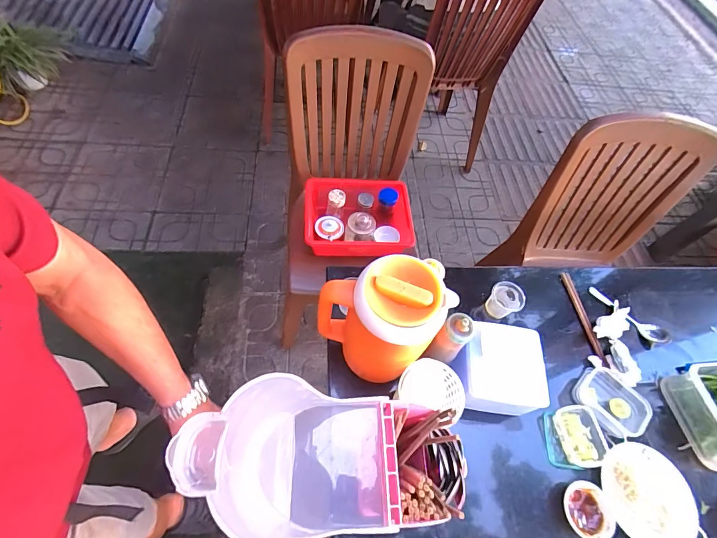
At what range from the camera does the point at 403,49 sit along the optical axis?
0.90 meters

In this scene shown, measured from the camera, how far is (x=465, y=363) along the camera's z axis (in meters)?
0.63

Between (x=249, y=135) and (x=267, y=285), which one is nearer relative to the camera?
(x=267, y=285)

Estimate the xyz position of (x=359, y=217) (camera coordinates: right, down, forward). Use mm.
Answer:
(4, -142, 1015)

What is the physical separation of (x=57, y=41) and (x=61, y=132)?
41.1 cm

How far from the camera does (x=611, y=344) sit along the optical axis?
739mm

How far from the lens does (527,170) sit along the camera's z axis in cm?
190.6

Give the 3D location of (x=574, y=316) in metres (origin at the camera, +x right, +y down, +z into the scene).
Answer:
(0.439, 0.096, 0.768)

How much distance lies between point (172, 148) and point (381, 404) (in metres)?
1.66

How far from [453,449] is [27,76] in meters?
2.03

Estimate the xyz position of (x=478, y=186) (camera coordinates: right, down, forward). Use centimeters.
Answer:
(59.0, -40.8, 182.3)

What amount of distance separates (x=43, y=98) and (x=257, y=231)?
3.795ft

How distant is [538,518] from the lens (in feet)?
1.96

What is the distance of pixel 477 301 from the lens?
31.29 inches

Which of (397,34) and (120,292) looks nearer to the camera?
(120,292)

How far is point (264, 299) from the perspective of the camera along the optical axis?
1.41 metres

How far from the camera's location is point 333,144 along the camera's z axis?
180.4cm

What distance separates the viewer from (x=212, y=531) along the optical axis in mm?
1066

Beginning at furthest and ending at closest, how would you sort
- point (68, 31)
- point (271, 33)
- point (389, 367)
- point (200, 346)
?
1. point (68, 31)
2. point (271, 33)
3. point (200, 346)
4. point (389, 367)

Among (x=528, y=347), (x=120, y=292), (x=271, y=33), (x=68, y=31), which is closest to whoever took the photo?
(x=120, y=292)

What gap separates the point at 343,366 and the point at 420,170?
1390 millimetres

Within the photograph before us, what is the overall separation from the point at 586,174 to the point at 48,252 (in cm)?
107.8
